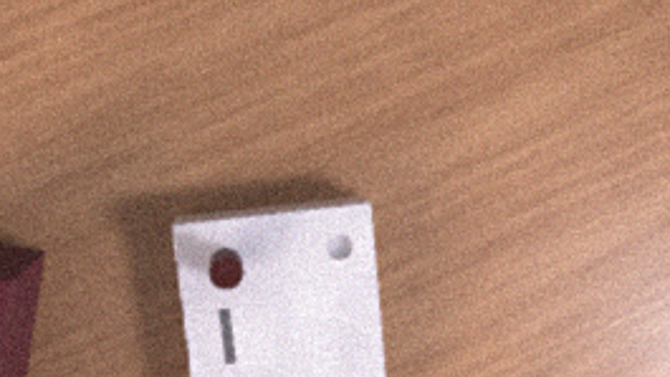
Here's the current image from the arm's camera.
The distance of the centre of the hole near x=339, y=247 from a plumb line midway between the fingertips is 0.04 m.
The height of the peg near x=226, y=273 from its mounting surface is 0.02 m.
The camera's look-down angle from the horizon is 79 deg.
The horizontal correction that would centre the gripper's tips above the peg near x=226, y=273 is 0.03 m.
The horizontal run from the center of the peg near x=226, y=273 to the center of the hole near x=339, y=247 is 0.05 m.
